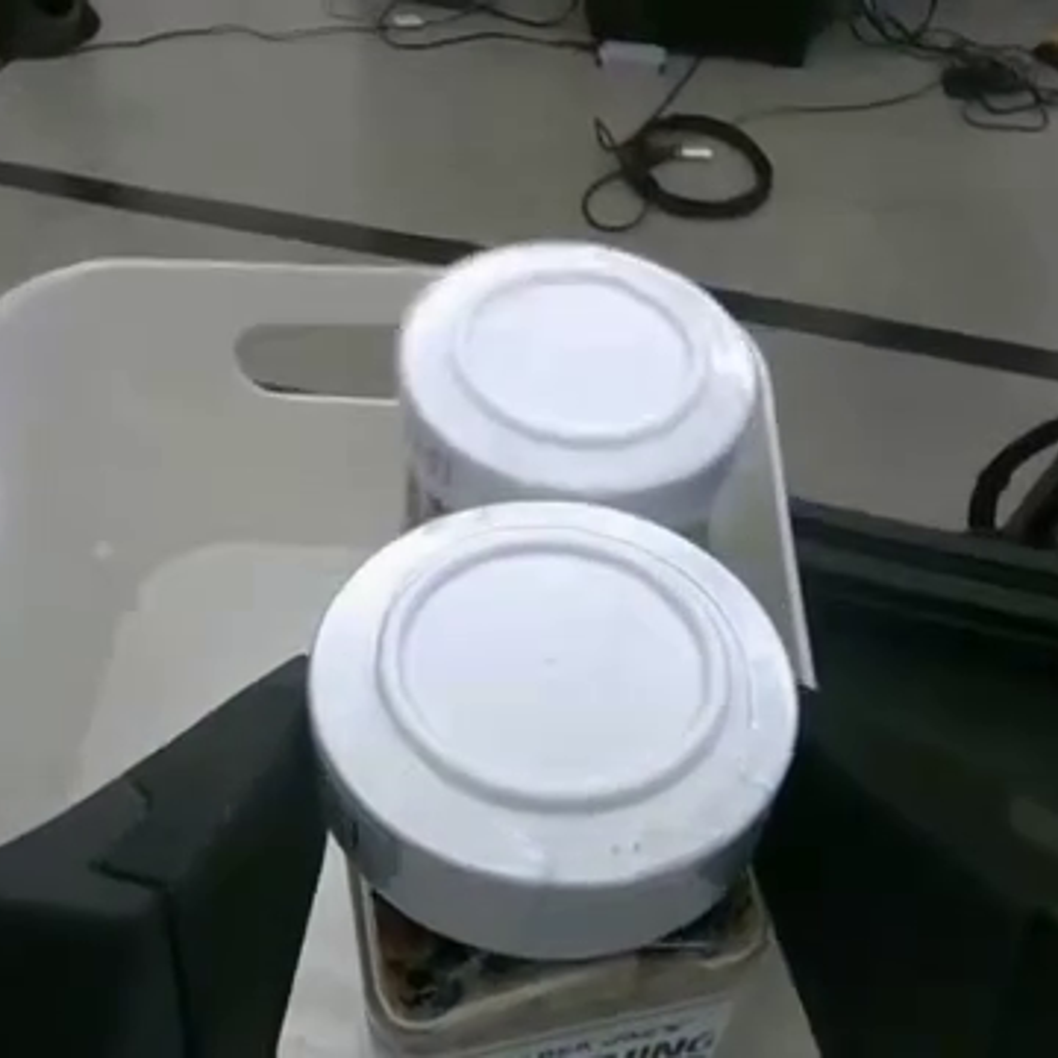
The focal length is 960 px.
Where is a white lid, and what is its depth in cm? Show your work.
Location: (553, 706)
Opposite edges: (315, 730), (794, 730)
Apparent size = 794 − 315 = 479 px
Actual size ≈ 4.4 cm
Distance = focal length × actual size ÷ apparent size = 960 × 4.4 ÷ 479 = 8.8 cm
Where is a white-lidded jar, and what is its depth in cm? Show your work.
Location: (580, 365)
Opposite edges: (400, 377), (752, 398)
Apparent size = √((752 − 400)² + (398 − 377)²) = 353 px
Actual size ≈ 4.5 cm
Distance = focal length × actual size ÷ apparent size = 960 × 4.5 ÷ 353 = 12.2 cm
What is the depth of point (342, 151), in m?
1.81
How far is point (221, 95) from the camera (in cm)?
193.3
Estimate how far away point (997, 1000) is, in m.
0.06
